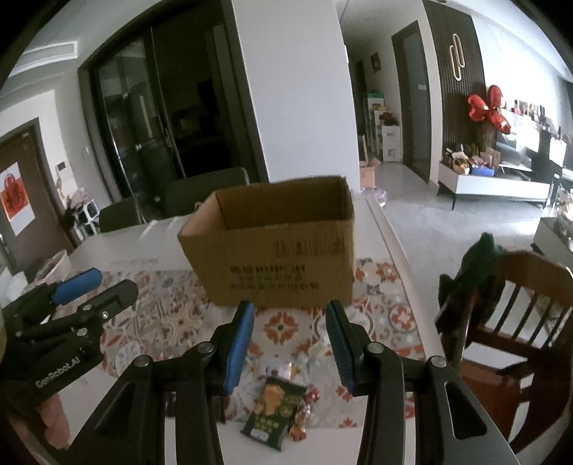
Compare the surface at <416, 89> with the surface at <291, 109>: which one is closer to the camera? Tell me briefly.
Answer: It looks like the surface at <291, 109> is nearer.
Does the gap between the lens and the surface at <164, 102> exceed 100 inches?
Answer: no
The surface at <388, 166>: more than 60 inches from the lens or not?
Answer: yes
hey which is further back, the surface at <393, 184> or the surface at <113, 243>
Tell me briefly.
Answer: The surface at <393, 184> is further.
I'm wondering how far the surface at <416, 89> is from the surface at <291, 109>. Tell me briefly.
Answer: Somewhere around 88.0 inches.
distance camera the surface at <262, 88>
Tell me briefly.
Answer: It's roughly 41.1 inches from the lens.
